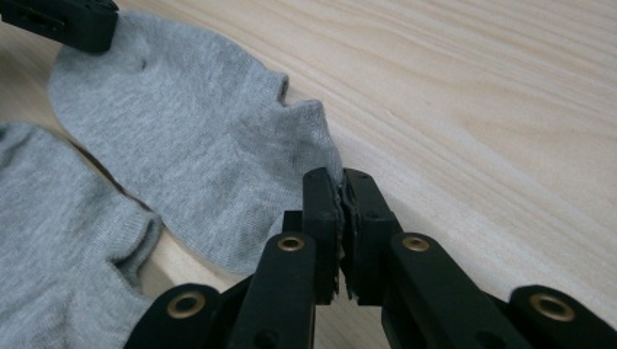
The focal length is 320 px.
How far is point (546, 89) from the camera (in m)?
0.134
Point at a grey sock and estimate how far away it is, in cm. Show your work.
Location: (168, 105)
Opposite edges: (129, 189), (253, 58)
Size in pixels = √((253 - 129)² + (189 - 58)²) = 180 px
Physical size ≈ 7.5 cm
Distance from the camera = focal length · physical size / size in pixels = 320 · 7.5 / 180 = 13.3 cm
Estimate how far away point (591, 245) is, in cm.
10.6
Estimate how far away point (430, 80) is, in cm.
14.3
